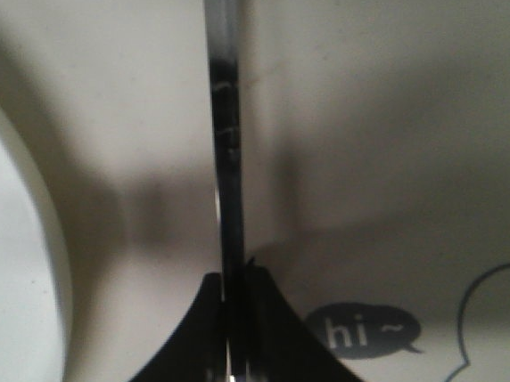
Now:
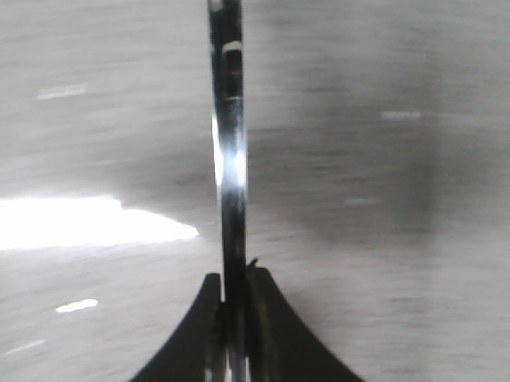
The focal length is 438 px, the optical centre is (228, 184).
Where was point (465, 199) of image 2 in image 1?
out of view
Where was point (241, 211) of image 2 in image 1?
moved
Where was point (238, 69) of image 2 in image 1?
moved
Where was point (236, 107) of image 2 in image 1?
moved
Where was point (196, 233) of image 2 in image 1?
out of view
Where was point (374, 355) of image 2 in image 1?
out of view
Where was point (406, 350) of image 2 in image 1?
out of view
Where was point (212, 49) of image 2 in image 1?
moved
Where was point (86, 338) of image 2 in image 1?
out of view
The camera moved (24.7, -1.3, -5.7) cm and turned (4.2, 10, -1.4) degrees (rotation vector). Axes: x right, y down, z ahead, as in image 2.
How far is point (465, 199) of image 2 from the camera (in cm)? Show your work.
Same point in image 1: out of view, so can't triangulate
Estimated depth ≈ 17.7 cm
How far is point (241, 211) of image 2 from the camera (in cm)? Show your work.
Same point in image 1: it moved, so can't triangulate
Estimated depth ≈ 9.4 cm
